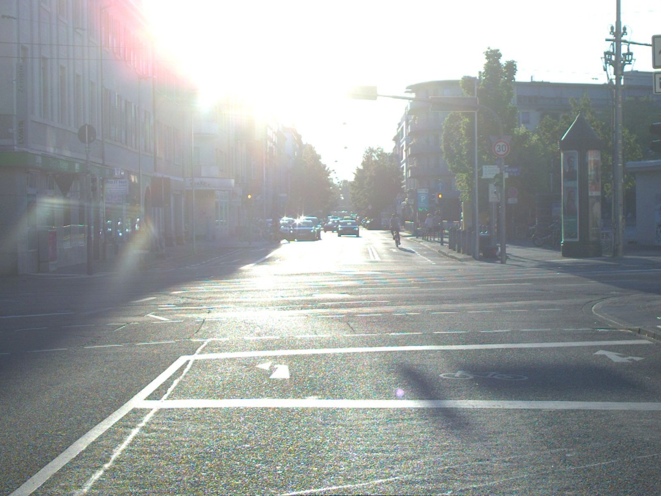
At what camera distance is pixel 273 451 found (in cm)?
949

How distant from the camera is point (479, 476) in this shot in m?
8.63

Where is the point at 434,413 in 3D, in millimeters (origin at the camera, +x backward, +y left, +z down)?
(-11455, -844, 1328)

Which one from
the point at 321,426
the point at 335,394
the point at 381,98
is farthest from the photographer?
the point at 381,98

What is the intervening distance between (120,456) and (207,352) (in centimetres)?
724

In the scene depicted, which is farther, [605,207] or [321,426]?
[605,207]

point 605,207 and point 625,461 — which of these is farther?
point 605,207

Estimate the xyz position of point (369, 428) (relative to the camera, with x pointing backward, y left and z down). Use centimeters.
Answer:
(-1070, -30, 136)

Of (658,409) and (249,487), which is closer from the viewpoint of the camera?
(249,487)

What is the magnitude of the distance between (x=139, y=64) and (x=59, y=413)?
53.7 metres

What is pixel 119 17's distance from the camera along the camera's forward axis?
5940 cm

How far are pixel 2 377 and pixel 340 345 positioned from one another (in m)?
4.45

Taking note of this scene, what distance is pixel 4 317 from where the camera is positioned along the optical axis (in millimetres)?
23829

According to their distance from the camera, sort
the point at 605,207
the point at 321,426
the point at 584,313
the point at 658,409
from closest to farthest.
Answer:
the point at 321,426, the point at 658,409, the point at 584,313, the point at 605,207

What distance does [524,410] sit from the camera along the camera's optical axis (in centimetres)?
1177

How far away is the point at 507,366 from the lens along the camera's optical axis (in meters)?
15.2

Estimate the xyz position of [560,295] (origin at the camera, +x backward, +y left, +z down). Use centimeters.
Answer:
(-2871, -468, 95)

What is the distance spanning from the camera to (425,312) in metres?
23.9

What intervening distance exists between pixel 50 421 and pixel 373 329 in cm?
938

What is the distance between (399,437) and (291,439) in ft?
2.67

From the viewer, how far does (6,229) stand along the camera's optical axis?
42576mm

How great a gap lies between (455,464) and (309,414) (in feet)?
8.61

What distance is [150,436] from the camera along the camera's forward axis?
403 inches
